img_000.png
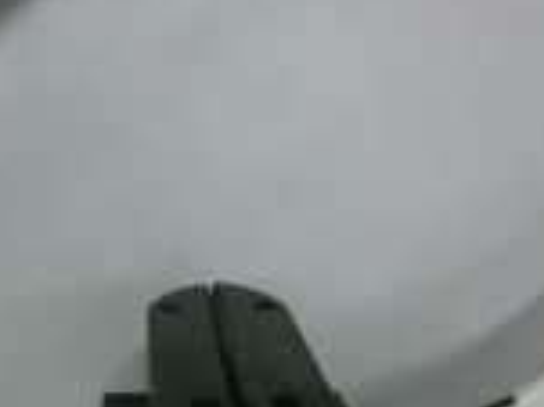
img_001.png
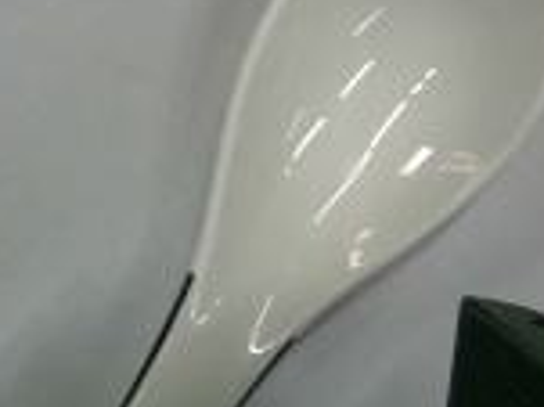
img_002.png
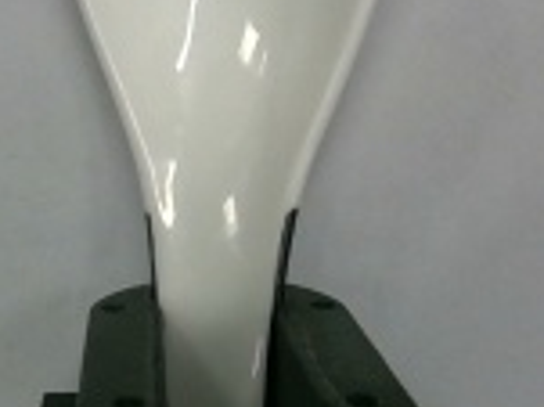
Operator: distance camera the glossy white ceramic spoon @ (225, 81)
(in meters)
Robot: 0.095 metres
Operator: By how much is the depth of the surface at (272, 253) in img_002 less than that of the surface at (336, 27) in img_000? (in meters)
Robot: 0.027 metres
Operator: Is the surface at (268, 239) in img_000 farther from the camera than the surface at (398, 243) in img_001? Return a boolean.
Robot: false
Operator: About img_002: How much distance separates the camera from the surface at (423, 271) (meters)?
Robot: 0.117 metres
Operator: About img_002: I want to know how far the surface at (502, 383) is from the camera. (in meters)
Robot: 0.118 metres
